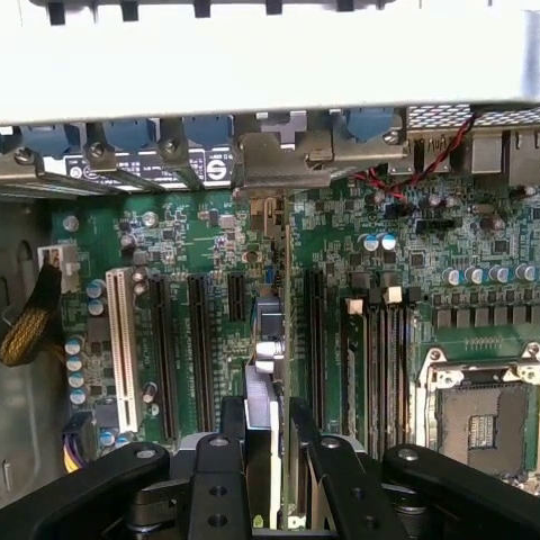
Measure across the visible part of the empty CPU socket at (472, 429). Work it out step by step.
Physical size ≈ 4.8 cm
Edges: (441, 429), (523, 429)
Apparent size = 523 − 441 = 82 px
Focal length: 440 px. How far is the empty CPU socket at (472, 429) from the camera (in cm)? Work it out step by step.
Depth = focal length × physical size / apparent size = 440 × 4.8 / 82 = 25.8 cm
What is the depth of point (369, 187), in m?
0.232
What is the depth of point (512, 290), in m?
0.239
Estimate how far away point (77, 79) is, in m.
0.079
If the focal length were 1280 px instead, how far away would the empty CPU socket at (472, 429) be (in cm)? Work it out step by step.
Depth = focal length × physical size / apparent size = 1280 × 4.8 / 82 = 74.9 cm
